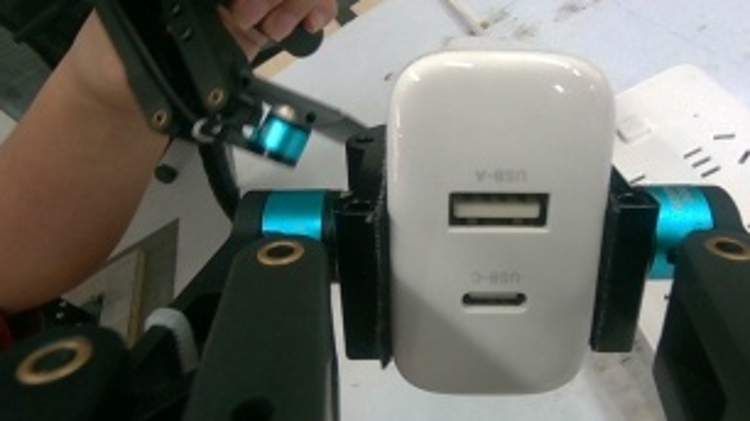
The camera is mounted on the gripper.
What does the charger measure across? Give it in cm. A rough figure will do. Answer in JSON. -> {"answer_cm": 3}
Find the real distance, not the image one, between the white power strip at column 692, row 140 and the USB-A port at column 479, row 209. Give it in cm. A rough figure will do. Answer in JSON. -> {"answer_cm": 17}
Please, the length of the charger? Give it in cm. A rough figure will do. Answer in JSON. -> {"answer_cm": 6}
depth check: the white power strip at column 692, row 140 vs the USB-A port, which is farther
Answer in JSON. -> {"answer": "white power strip"}
